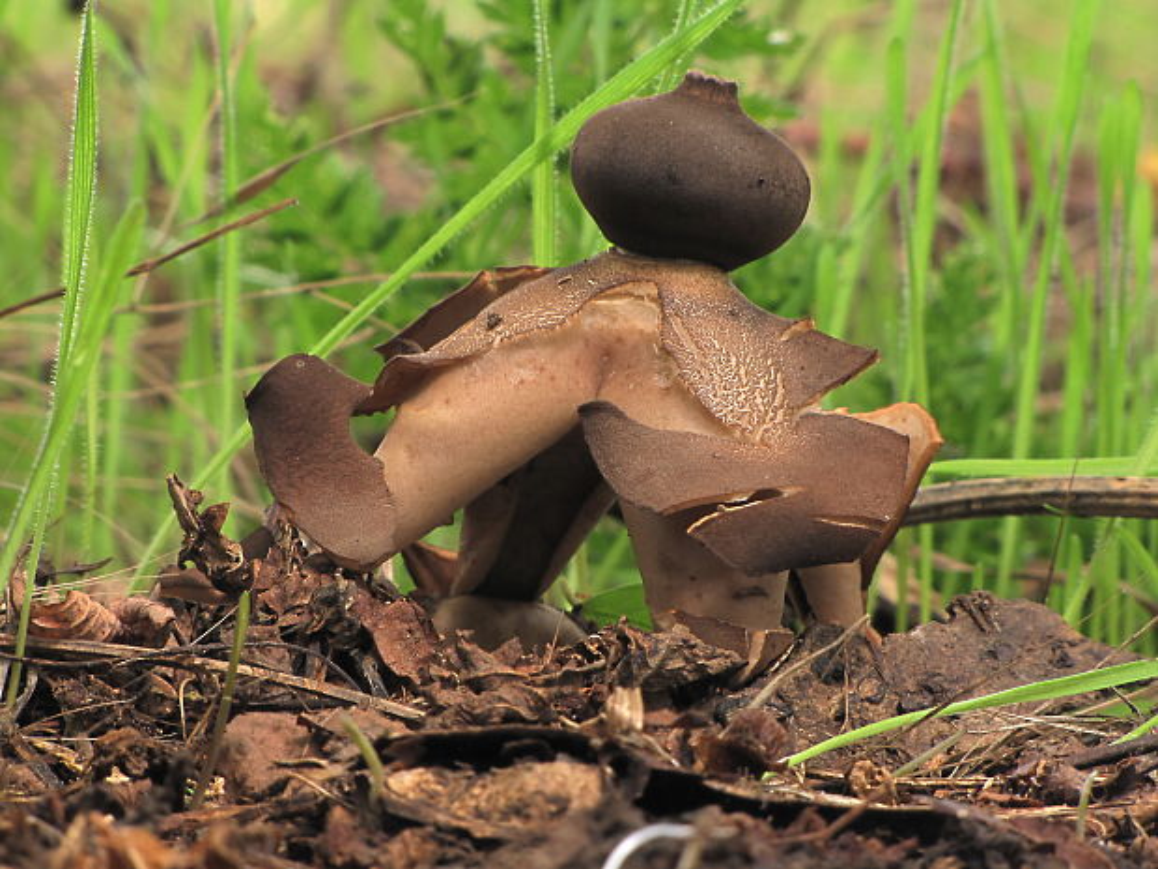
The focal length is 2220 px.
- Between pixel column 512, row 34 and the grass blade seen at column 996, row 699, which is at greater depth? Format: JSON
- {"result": "pixel column 512, row 34"}
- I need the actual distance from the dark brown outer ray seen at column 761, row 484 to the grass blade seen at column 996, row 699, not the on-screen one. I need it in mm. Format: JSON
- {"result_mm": 38}
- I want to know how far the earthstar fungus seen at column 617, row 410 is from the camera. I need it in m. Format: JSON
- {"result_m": 0.266}
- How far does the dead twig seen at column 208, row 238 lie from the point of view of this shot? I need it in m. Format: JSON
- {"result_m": 0.296}
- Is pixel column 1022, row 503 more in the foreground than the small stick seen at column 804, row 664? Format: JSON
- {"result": false}
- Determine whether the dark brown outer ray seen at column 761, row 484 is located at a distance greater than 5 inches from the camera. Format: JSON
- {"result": true}
